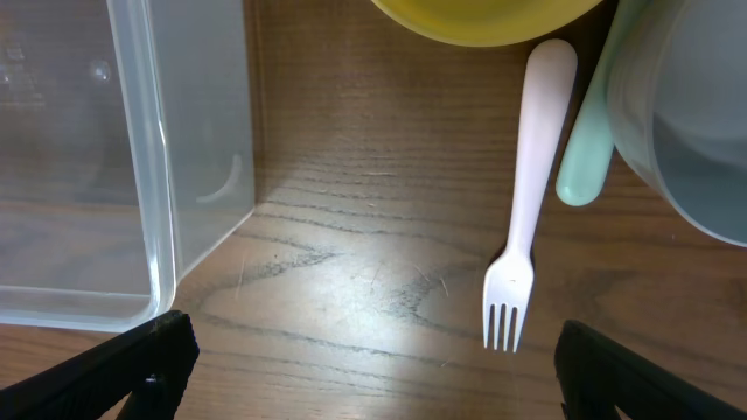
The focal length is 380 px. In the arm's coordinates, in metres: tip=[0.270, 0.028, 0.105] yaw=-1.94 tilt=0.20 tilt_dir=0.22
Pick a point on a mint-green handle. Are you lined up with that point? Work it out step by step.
Mint-green handle: at (585, 165)
Going straight down, the gripper lands at: (395, 216)
Offset right in the picture ≈ 0.090 m
Offset up in the picture ≈ 0.033 m
Picture right, in the arm's axes = (cos(yaw), sin(yaw)) = (cos(-1.94), sin(-1.94)) = (-0.361, -0.933)
Picture up, in the arm's axes = (-sin(yaw), cos(yaw)) = (0.933, -0.361)
Move = offset right × picture right + offset up × picture up = 0.090 × (-0.361, -0.933) + 0.033 × (0.933, -0.361) = (-0.002, -0.096) m
Goal = tip + move = (0.270, 0.028) + (-0.002, -0.096) = (0.268, -0.068) m
Length of the move = √((-0.002)² + (-0.096)²) = 0.096 m
Lined up (within 0.02 m)? 0.096 ≥ 0.02, so no
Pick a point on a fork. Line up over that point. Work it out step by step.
Fork: at (551, 64)
Going straight down, the gripper lands at: (395, 216)
Offset right in the picture ≈ 0.069 m
Offset up in the picture ≈ 0.077 m
Picture right, in the arm's axes = (cos(yaw), sin(yaw)) = (cos(-1.94), sin(-1.94)) = (-0.361, -0.933)
Picture up, in the arm's axes = (-sin(yaw), cos(yaw)) = (0.933, -0.361)
Move = offset right × picture right + offset up × picture up = 0.069 × (-0.361, -0.933) + 0.077 × (0.933, -0.361) = (0.047, -0.092) m
Goal = tip + move = (0.270, 0.028) + (0.047, -0.092) = (0.317, -0.064) m
Length of the move = √(0.047² + (-0.092)²) = 0.103 m
Lined up to begin with (within 0.02 m)? 0.103 ≥ 0.02, so no
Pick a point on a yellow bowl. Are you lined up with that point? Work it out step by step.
Yellow bowl: at (538, 21)
Going straight down, the gripper lands at: (395, 216)
Offset right in the picture ≈ 0.052 m
Offset up in the picture ≈ 0.088 m
Picture right, in the arm's axes = (cos(yaw), sin(yaw)) = (cos(-1.94), sin(-1.94)) = (-0.361, -0.933)
Picture up, in the arm's axes = (-sin(yaw), cos(yaw)) = (0.933, -0.361)
Move = offset right × picture right + offset up × picture up = 0.052 × (-0.361, -0.933) + 0.088 × (0.933, -0.361) = (0.063, -0.080) m
Goal = tip + move = (0.270, 0.028) + (0.063, -0.080) = (0.333, -0.052) m
Length of the move = √(0.063² + (-0.080)²) = 0.102 m
Lined up (within 0.02 m)? 0.102 ≥ 0.02, so no
